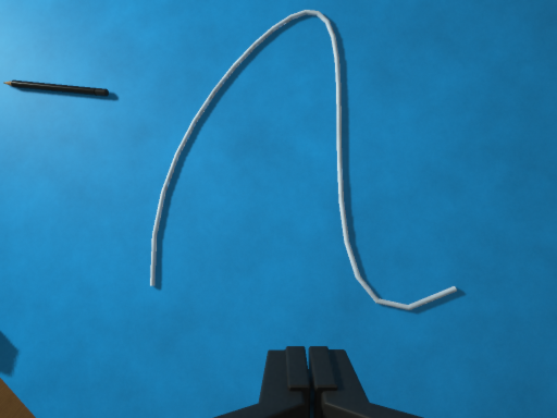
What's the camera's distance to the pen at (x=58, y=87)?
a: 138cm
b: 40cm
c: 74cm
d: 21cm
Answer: b
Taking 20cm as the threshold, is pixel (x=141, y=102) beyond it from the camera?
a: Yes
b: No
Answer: a
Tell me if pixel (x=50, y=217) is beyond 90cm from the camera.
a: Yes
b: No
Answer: b
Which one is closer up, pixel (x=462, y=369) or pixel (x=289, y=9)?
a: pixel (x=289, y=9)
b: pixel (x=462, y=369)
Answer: b
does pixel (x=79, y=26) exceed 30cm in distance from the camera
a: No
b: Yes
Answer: b
